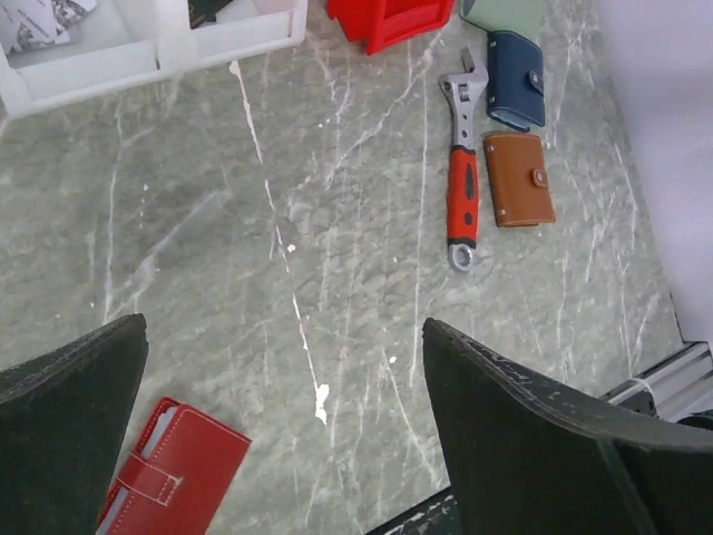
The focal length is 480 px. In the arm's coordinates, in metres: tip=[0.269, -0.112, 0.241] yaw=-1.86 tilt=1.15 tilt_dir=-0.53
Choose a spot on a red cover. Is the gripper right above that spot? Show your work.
Red cover: pixel (169, 485)
Spot straight below the gripper: (144, 350)
Gap right in the picture ≈ 0.016 m
Gap up in the picture ≈ -0.087 m
Picture right, in the arm's axes = (cos(yaw), sin(yaw)) = (cos(-1.86), sin(-1.86)) = (-0.285, -0.958)
Picture up, in the arm's axes = (-sin(yaw), cos(yaw)) = (0.958, -0.285)
Move = gap right × picture right + gap up × picture up = 0.016 × (-0.285, -0.958) + (-0.087) × (0.958, -0.285) = (-0.088, 0.009) m
Target = tip + move = (0.269, -0.112) + (-0.088, 0.009) = (0.181, -0.103) m
Distance to move = √((-0.088)² + 0.009²) = 0.088 m
Lined up (within 0.02 m)? 0.088 ≥ 0.02, so no
